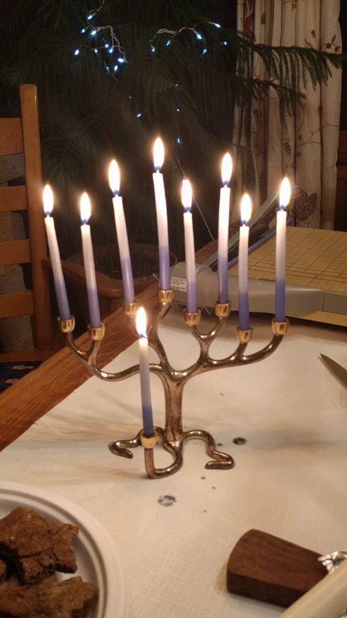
In this photo, of the spot at 190,402 and the tall white candle @ 162,216, the one closer to the camera is the tall white candle @ 162,216.
Comparing the wooden knife handle @ 272,568 with the menorah @ 175,380, the object at greater depth is the menorah.
The menorah base @ 175,450 has a depth from the camera of 80.6 cm.
The camera's distance to the spot at 217,497 comes out to 75.7 cm.
In this image, the depth of the spot at 192,464 is roughly 79.7 cm.
